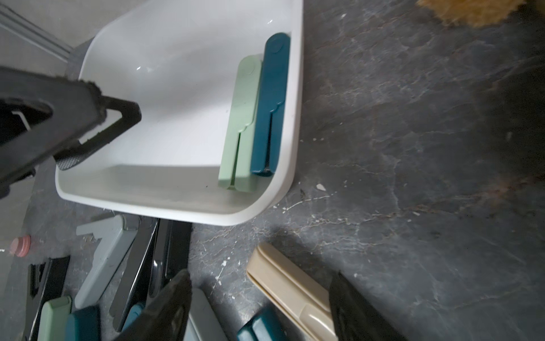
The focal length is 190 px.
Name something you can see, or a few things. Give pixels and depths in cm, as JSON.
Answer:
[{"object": "table", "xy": [413, 148], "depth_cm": 16.1}]

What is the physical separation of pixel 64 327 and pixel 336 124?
0.502 meters

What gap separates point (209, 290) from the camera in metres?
0.217

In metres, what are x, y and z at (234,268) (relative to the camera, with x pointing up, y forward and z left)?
(-0.100, 0.209, 0.031)

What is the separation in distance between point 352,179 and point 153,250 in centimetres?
22.9

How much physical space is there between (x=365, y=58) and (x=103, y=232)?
39.6 cm

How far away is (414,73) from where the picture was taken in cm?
17.0

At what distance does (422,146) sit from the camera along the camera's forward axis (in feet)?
0.519

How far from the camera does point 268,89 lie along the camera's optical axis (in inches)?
7.72

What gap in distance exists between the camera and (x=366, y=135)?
0.583ft

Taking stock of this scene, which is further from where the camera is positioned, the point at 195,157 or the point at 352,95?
the point at 195,157

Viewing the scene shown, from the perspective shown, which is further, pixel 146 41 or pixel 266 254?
pixel 146 41

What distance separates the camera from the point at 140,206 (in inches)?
7.19

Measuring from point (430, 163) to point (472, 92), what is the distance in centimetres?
6.1

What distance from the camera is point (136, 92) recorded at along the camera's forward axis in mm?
337

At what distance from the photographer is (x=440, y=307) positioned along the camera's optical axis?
0.137 metres

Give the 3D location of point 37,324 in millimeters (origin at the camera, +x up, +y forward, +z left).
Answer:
(-237, 315, 372)

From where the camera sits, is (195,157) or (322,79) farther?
(195,157)
